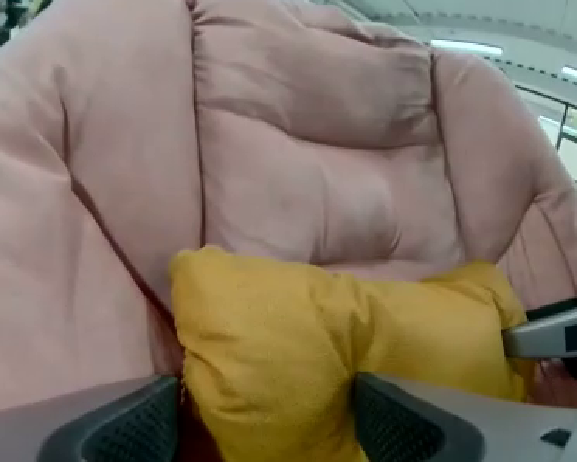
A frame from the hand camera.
What's the z-distance of pixel <318, 154> from the camera in centimeters? No need to be exact. Number only.
26

Tell me the distance from the viewpoint to pixel <318, 110>. [centimeters] No need to be exact. Number only.
25

In this picture, how far from the camera is pixel <447, 160> in centimeters? No need to be exact. Number only.
32

Is pixel <396, 92> less than 60cm out from the lens? Reply YES or NO.
YES

I'd like the distance from the camera to pixel <362, 196>. [centimeters] No need to be exact. Number only.
26

Along the viewing direction, how far away is pixel <359, 64> in centimeters? No need to be exact. Number only.
24

Give me the depth of pixel <419, 265>. [centimeters] No need to be exact. Number only.
28

How far from pixel <362, 196> is pixel <447, 160> in centimeters? No need to be exact. Number only.
18

